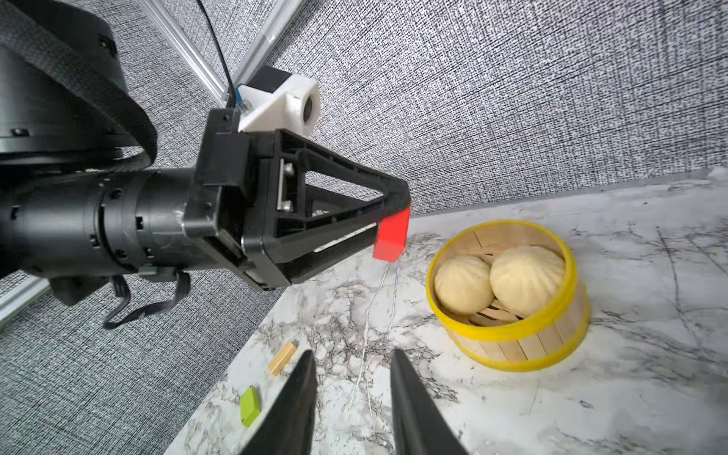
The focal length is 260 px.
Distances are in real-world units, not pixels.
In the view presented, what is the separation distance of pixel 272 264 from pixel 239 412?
515mm

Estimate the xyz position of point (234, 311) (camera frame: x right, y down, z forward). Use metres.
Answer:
(-0.334, 0.243, 0.713)

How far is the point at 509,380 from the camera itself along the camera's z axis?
0.885 ft

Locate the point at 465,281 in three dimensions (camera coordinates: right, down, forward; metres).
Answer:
(0.136, 0.073, 0.311)

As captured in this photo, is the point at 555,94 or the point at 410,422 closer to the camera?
the point at 410,422

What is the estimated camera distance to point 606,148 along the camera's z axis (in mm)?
369

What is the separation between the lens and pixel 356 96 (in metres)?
0.537

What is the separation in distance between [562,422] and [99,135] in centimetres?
38.7

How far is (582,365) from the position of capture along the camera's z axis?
244 mm

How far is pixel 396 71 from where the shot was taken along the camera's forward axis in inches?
18.17

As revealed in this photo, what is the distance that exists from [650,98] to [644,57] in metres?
0.049

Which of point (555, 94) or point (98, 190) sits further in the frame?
point (555, 94)

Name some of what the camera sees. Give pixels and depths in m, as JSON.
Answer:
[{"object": "lime green block", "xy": [250, 406], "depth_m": 0.454}, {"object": "tan block", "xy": [282, 357], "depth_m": 0.501}]

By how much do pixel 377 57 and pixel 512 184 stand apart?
332mm

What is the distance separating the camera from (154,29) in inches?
25.84

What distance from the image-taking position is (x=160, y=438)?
0.579 m

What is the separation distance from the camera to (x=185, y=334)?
2.082ft

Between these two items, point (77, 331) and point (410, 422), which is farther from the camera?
point (77, 331)
